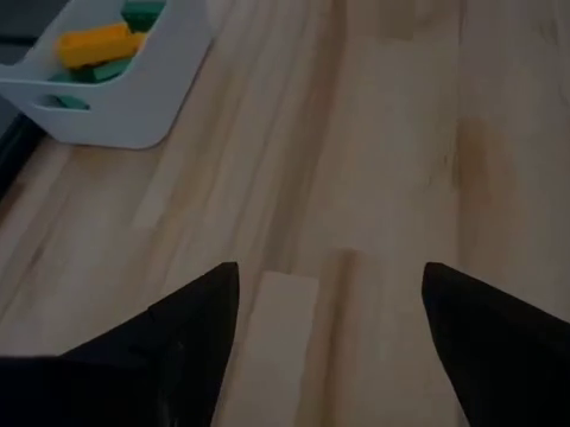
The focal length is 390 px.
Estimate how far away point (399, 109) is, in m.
0.35
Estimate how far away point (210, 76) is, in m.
0.40
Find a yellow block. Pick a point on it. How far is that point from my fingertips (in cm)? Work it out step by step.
Where the fingertips would meet: pixel (337, 284), depth: about 11.0 cm
Yellow block: pixel (105, 43), depth: about 36.5 cm
Ahead = object depth - fingertip depth = 36.5 - 11.0 = 25.5 cm
Right of the fingertips: about -19.9 cm
Down from the fingertips: about -18.6 cm
Distance = sqrt(ahead^2 + right^2 + down^2) = sqrt(25.5^2 + (-19.9)^2 + (-18.6)^2) = 37.3 cm
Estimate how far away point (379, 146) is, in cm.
32.8
